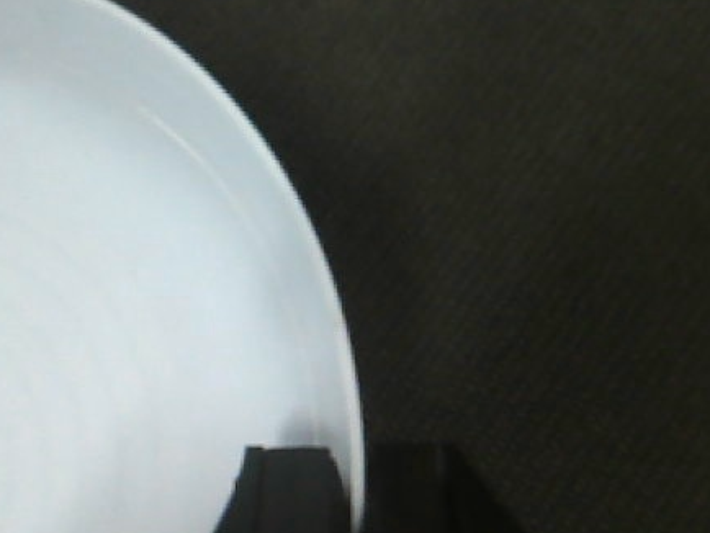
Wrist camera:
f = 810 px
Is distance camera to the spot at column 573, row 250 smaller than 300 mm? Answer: Yes
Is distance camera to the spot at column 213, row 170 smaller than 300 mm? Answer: Yes
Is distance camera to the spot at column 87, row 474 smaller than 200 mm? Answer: Yes
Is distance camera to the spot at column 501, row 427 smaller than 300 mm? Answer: Yes
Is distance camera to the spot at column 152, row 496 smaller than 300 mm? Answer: Yes
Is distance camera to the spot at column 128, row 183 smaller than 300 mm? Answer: Yes
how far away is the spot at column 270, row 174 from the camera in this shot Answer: 117 mm
